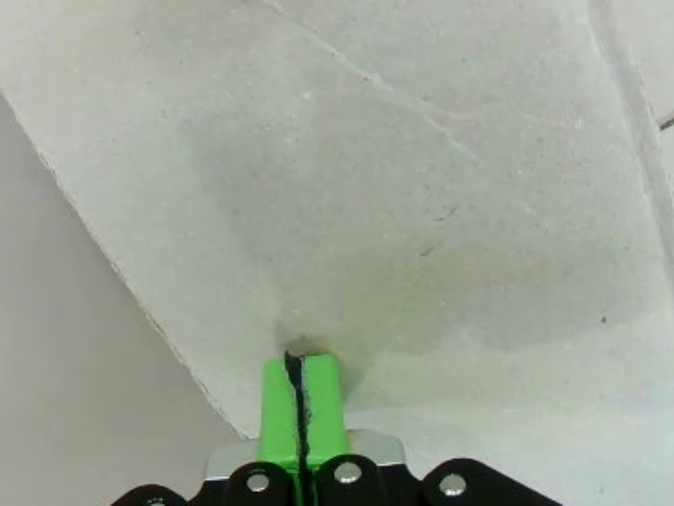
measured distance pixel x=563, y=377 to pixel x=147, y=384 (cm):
16
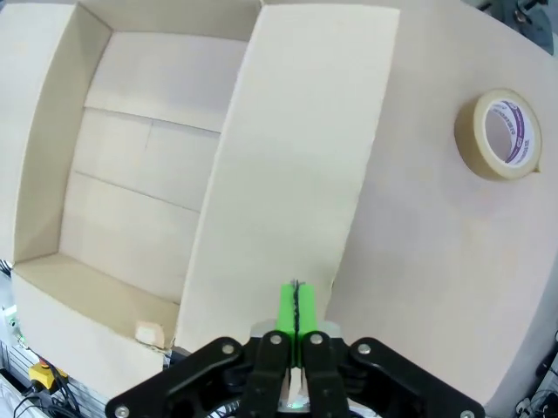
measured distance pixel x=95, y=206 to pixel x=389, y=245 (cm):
39
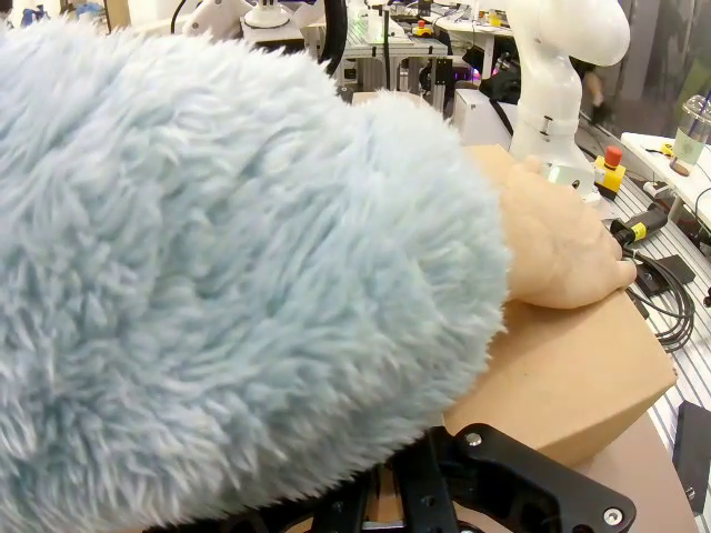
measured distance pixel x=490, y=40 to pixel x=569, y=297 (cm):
232
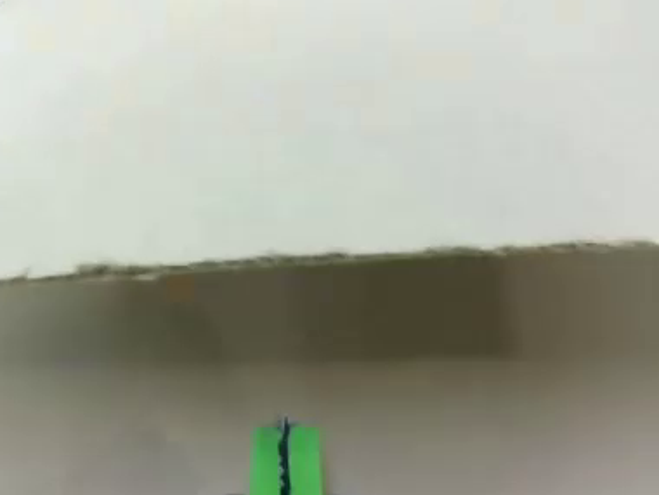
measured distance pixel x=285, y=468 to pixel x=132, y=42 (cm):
12
